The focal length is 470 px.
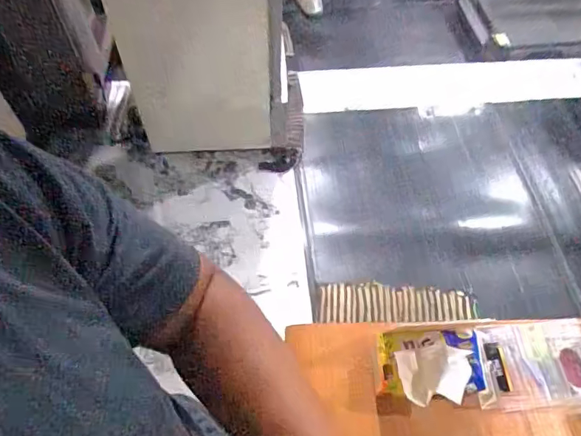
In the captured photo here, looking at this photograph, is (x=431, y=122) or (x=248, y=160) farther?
(x=431, y=122)

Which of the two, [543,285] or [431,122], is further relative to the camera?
[431,122]

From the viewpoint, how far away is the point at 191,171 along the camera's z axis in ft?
7.239

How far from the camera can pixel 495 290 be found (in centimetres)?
207.9

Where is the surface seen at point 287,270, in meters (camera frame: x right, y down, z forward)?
(-0.012, 0.219, 1.955)

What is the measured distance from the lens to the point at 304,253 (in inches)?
79.36

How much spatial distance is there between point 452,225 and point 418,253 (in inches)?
11.15

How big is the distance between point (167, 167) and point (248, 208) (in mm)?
430

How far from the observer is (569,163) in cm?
228.5

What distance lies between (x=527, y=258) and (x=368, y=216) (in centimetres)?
75.6

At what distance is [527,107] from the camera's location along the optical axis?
2.495 meters

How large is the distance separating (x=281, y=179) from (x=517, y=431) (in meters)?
1.554

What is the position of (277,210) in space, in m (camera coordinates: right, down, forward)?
(-0.056, -0.035, 2.122)

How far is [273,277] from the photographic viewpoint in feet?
6.357

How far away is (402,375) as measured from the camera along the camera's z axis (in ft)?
2.589

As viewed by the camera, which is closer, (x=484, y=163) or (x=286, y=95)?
(x=286, y=95)

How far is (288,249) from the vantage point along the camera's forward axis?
201.6 centimetres

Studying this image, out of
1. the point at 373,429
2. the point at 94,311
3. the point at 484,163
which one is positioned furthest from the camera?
the point at 484,163

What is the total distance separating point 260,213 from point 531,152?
4.754 feet

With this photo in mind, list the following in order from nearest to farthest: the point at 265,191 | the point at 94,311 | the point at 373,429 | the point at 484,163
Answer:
the point at 94,311 → the point at 373,429 → the point at 265,191 → the point at 484,163

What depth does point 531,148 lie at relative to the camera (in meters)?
2.408

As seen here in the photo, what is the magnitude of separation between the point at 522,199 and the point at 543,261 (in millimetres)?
342

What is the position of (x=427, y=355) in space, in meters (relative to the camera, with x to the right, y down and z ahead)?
(0.234, 0.235, 0.796)
